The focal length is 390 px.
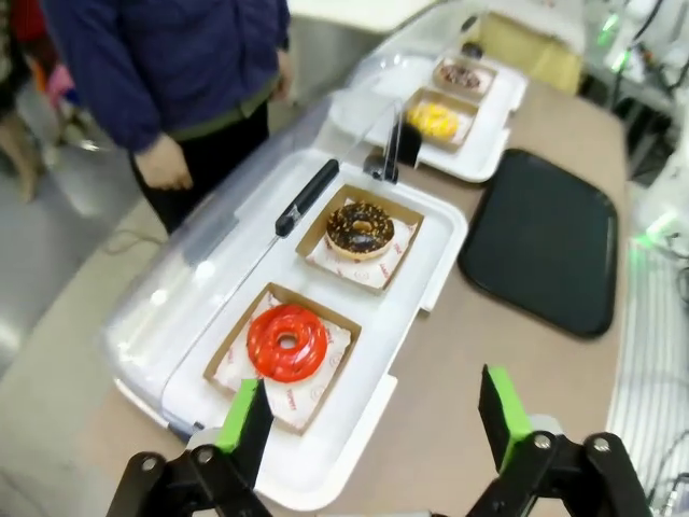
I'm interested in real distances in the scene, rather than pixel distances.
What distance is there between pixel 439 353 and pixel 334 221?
0.753 feet

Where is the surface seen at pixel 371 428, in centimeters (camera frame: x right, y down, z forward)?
(2.1, 16.3, 40.3)

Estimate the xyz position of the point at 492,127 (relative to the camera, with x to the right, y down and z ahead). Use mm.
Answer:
(285, -307, 714)

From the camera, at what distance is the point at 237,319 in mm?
477

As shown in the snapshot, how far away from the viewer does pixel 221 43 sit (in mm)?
532

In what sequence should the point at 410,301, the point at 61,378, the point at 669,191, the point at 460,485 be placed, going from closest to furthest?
the point at 460,485 < the point at 410,301 < the point at 669,191 < the point at 61,378

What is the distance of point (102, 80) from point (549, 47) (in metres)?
1.504

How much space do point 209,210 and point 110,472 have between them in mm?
356

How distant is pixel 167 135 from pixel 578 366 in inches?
30.45

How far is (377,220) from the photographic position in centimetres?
53.9

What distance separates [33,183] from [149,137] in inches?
75.18

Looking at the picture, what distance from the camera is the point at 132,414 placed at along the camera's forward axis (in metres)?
0.408

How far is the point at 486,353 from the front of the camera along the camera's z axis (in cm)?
47.5

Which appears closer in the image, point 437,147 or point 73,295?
point 437,147

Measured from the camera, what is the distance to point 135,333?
33.0 centimetres

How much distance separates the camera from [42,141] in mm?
1811

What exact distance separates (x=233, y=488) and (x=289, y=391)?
1.193ft

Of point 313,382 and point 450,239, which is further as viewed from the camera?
point 450,239

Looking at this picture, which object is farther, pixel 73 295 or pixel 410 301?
pixel 73 295

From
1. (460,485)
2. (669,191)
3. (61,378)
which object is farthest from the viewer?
(61,378)

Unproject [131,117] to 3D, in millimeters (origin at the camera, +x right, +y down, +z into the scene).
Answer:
(-332, -242, 486)

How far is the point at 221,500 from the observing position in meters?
0.078

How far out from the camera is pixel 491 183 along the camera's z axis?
0.634m
